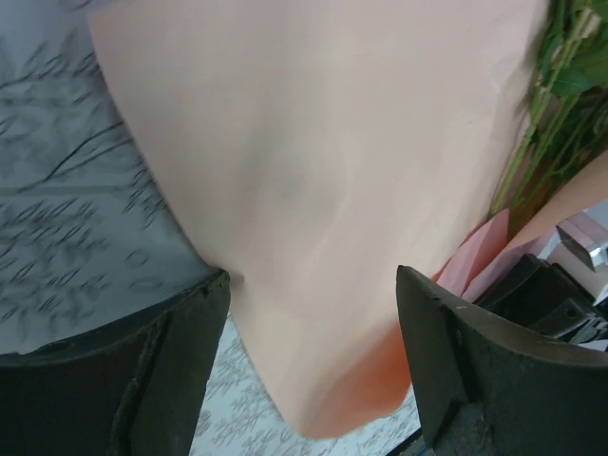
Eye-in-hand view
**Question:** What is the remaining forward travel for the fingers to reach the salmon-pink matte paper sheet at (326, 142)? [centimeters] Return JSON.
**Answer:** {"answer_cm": 5.3}

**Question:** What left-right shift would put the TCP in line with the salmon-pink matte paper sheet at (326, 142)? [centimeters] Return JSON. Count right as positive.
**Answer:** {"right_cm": 1.0}

